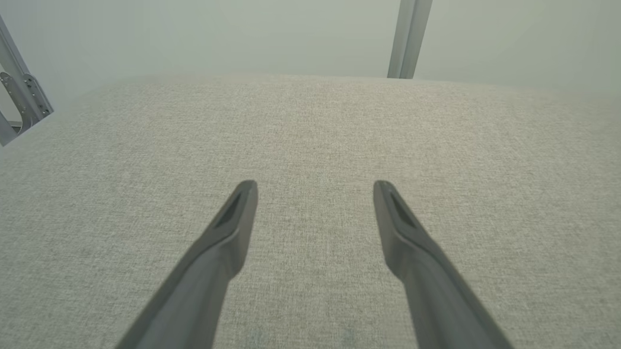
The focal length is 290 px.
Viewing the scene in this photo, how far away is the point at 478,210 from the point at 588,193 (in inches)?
4.02

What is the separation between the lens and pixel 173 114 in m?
0.32

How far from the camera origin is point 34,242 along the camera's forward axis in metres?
0.19

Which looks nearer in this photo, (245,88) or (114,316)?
(114,316)

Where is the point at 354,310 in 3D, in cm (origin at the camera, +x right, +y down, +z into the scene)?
(2.5, 7.7, 16.2)

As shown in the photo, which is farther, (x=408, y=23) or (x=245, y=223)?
(x=408, y=23)

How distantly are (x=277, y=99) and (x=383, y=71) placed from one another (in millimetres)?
468

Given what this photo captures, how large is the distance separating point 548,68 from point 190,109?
0.84 metres

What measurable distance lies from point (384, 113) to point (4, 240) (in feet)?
1.13

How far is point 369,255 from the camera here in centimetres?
18.6

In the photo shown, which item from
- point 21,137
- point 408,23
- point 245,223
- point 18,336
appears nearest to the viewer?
point 245,223

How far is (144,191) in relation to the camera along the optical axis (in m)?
0.23

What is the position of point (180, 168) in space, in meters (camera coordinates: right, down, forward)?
(-0.111, -0.006, 0.245)

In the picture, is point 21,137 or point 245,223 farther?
point 21,137

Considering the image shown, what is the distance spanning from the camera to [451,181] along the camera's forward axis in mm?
235

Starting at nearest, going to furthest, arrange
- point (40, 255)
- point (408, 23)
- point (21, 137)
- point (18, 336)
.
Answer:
point (18, 336) → point (40, 255) → point (21, 137) → point (408, 23)

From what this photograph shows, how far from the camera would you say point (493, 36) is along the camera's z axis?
2.186ft

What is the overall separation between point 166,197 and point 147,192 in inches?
0.70

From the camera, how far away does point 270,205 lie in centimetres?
21.5

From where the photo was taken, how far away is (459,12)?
25.16 inches

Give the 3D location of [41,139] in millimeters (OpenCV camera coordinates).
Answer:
(-286, -37, 293)

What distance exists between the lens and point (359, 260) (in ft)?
0.60

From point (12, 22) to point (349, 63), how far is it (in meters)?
0.86
